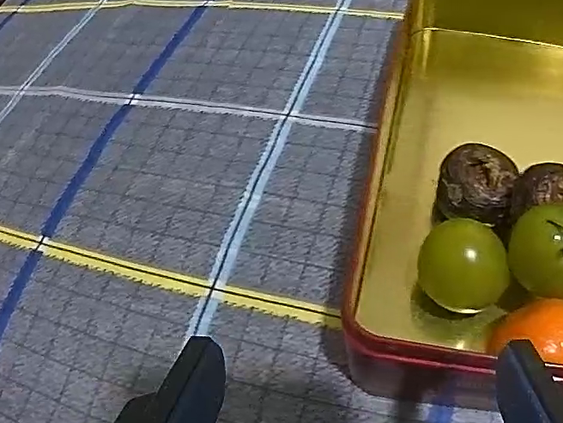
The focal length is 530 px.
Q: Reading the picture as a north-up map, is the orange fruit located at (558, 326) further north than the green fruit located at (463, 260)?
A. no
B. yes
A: A
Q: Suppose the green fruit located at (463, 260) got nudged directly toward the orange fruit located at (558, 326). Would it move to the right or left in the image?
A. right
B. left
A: A
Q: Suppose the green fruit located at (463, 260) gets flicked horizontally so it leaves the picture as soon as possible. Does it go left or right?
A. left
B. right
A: B
